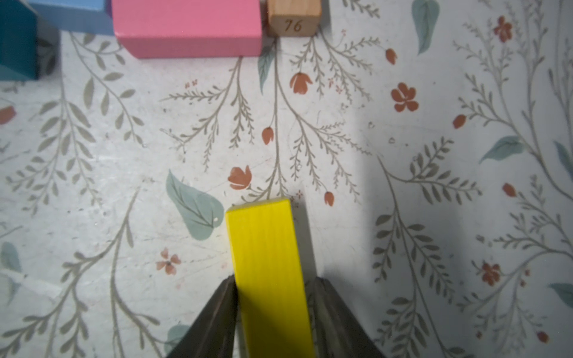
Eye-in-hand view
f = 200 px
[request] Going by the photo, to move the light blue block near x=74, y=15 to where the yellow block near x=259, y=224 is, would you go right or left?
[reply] Right
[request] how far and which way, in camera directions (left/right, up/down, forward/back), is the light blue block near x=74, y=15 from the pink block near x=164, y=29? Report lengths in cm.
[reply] Left by 3.7 cm, up by 0.5 cm, back by 0.1 cm
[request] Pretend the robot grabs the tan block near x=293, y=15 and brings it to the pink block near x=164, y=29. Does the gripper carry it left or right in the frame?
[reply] Left
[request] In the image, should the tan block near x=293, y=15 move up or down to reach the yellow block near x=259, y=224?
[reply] Down
